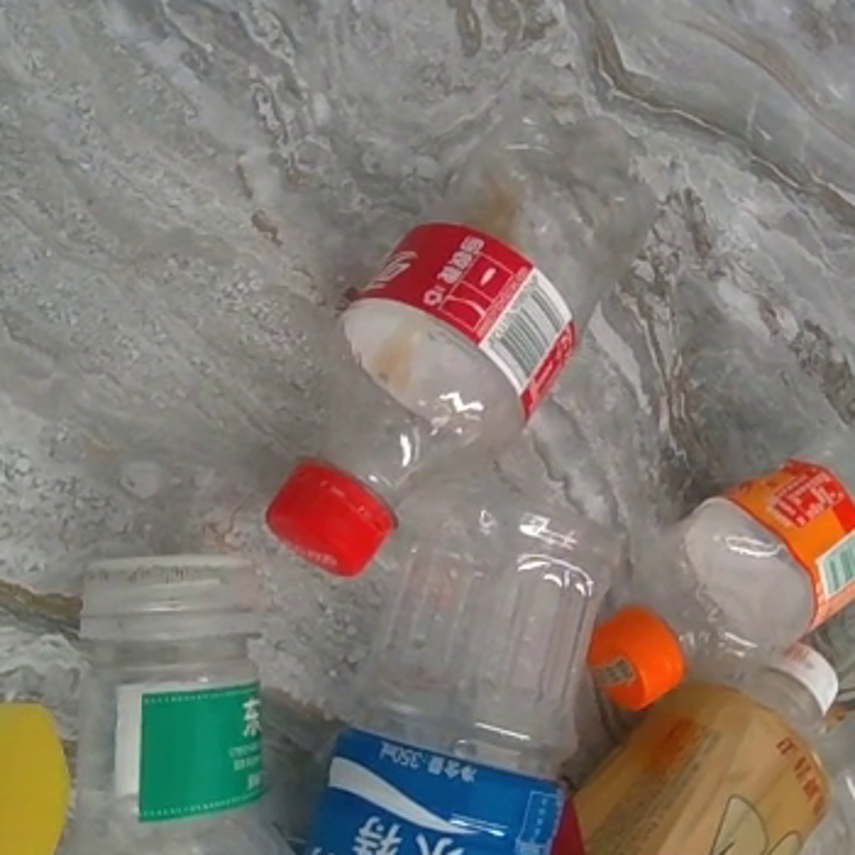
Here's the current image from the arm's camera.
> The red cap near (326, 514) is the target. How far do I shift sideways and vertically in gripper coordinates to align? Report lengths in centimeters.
Shift 5.3 centimeters to the left and 5.9 centimeters down.
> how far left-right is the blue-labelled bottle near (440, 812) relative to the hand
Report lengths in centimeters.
About 2.3 centimeters to the left, I think.
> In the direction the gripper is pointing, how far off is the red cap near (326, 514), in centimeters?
Approx. 13.7 centimeters.
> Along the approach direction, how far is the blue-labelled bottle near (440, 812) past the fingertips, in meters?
Looks like 0.099 meters.
